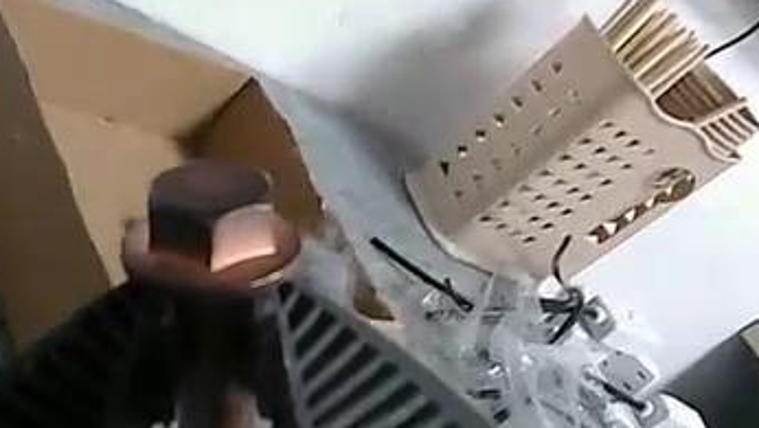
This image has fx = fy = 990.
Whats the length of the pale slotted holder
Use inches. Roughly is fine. 8 inches
